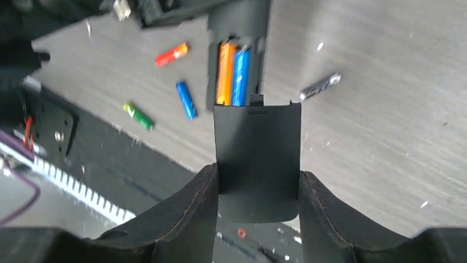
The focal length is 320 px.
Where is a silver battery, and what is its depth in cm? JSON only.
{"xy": [324, 83], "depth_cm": 31.0}
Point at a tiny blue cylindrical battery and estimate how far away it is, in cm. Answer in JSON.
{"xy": [182, 87], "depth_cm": 35.5}
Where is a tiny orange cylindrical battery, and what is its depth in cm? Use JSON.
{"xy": [178, 52], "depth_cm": 34.6}
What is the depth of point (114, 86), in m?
0.39
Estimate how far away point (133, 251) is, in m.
0.05
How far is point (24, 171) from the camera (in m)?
0.46
